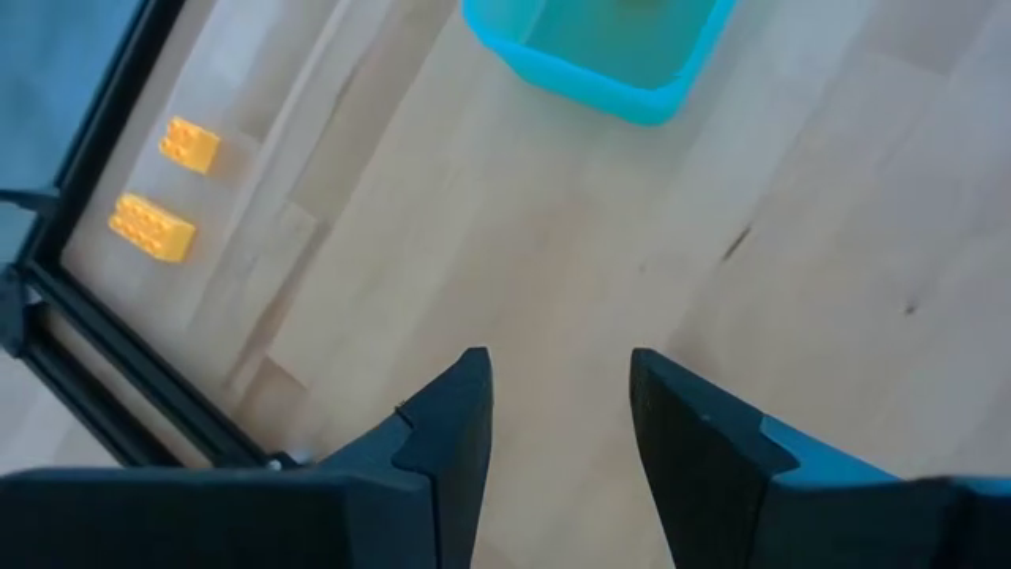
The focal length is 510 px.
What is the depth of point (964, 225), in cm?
25.1
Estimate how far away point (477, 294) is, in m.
0.328
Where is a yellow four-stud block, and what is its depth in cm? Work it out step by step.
Position in the image: (142, 222)
Edges: (140, 248), (161, 209)
Span in the image = √((161 − 140)² + (248 − 209)²) = 44 px
Actual span ≈ 3.5 cm
Depth = focal length × actual span / span in the image = 510 × 3.5 / 44 = 40.6 cm
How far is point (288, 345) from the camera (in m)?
0.371
